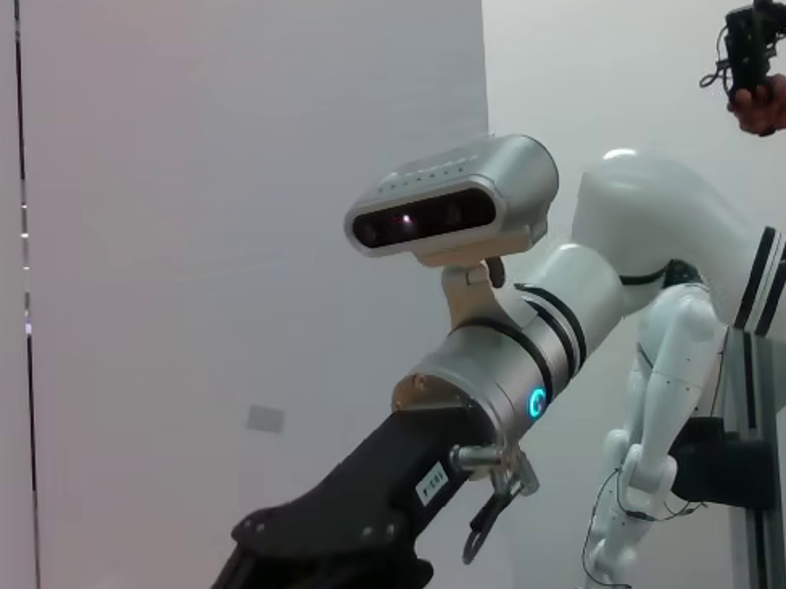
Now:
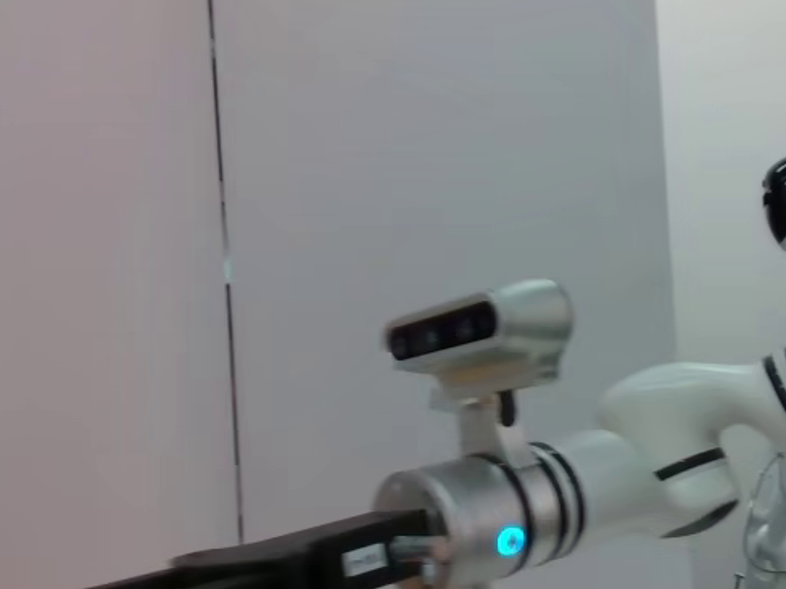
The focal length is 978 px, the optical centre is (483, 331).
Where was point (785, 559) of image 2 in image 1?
[621, 572]
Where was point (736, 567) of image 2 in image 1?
[576, 584]
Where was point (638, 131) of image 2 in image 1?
[466, 144]
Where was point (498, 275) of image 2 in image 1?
[323, 287]
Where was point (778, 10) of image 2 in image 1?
[619, 39]
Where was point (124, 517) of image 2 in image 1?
out of view
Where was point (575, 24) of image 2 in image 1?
[403, 34]
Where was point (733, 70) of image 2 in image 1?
[577, 95]
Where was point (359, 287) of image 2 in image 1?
[174, 297]
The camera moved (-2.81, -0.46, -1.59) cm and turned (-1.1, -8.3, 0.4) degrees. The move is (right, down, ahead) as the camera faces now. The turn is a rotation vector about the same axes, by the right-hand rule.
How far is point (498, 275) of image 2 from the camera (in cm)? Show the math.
Same point in image 1: (323, 287)
Lens distortion: small
Without the rotation = (323, 287) rotated by (1.1, 8.3, -0.4) degrees = (466, 269)
Shift in x = 466 - 498 = -32 px
Pixels from centre = 466 - 483 = -17 px
Depth = (focal length * move right - pixels from centre * move ahead) / shift = (978 * (-2.81) - (-17) * (-1.59)) / (-32) = (-2748.18 - 27.03) / (-32) = -2775.21 / (-32) = 86.7 cm
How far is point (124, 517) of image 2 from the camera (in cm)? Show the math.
Same point in image 1: out of view, so can't triangulate
Depth ~ 73.6 cm
